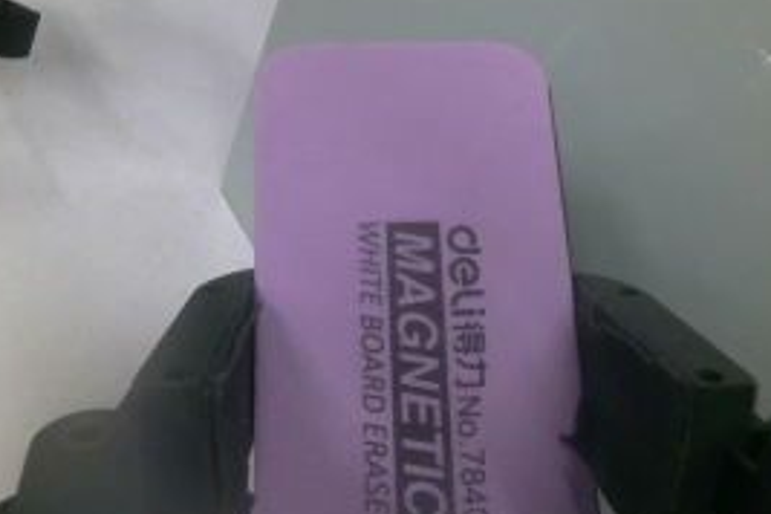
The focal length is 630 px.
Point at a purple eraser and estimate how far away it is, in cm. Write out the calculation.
Location: (428, 492)
Endpoints: (258, 334), (573, 334)
Size in the image = 573 - 258 = 315 px
Real size: about 4.1 cm
Distance from the camera = focal length * real size / size in the image = 630 * 4.1 / 315 = 8.2 cm
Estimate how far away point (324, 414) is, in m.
0.079
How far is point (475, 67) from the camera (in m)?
0.090
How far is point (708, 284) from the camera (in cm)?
11.7
